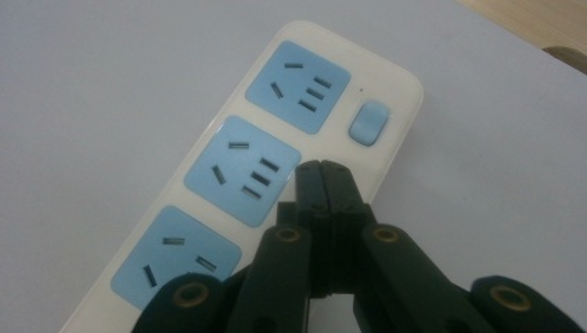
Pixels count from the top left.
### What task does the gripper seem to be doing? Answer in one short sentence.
It seems to be reaching over a power strip, perhaps to press its switch.

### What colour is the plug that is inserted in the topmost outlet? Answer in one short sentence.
No plug is inserted there; the topmost outlet is empty.

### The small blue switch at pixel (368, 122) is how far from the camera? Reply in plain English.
The scene depth at the small blue switch at pixel (368, 122) is 12.4 cm.

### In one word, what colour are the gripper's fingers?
Black

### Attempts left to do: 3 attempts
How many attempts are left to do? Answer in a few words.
3 attempts

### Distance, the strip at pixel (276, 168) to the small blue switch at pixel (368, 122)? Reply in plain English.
The straight-line distance between the strip at pixel (276, 168) and the small blue switch at pixel (368, 122) is 4.3 cm.

